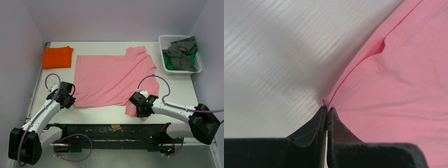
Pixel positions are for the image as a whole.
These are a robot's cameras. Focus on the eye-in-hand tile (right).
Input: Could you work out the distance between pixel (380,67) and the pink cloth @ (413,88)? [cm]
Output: 6.2 cm
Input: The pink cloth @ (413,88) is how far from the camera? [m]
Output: 0.199 m
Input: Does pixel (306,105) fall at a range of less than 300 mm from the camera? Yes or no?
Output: yes
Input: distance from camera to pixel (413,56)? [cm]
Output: 18.1 cm
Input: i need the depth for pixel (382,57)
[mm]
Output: 170 mm
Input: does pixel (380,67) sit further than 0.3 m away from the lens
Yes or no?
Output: no
